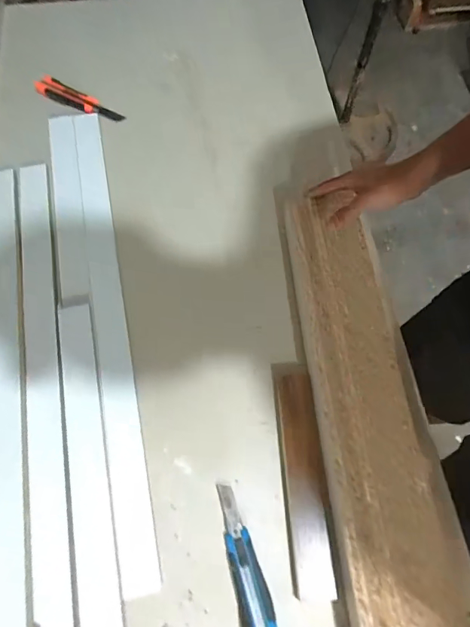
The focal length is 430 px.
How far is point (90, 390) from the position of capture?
57.2cm

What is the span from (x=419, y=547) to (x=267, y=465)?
19.7 cm

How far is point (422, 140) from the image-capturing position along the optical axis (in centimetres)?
180.6

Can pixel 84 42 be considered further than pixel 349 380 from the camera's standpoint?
Yes

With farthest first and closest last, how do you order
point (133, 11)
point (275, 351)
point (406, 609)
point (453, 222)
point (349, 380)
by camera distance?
1. point (453, 222)
2. point (133, 11)
3. point (275, 351)
4. point (349, 380)
5. point (406, 609)

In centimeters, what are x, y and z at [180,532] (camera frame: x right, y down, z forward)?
(-6.8, 27.3, 53.1)

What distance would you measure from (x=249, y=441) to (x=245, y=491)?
2.49 inches

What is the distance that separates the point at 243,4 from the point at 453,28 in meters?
1.51

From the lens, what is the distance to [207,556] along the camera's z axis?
0.53 meters

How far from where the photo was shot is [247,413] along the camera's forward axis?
0.59 metres

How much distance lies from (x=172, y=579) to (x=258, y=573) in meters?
0.10

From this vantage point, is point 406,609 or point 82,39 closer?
point 406,609

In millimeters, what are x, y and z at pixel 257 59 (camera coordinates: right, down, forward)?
(48, -526, 885)

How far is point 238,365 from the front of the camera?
60.8cm

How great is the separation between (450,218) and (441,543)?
55.73 inches

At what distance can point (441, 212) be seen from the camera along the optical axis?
1591mm

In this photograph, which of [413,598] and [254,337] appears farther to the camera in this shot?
[254,337]

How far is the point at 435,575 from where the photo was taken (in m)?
0.47

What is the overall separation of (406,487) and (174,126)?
27.93 inches

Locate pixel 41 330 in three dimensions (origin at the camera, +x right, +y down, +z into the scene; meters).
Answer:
(-0.274, 0.024, 0.602)

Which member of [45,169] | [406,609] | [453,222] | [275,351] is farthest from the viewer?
[453,222]

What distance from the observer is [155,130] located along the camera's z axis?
2.665ft

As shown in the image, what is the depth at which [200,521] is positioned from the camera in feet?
1.77
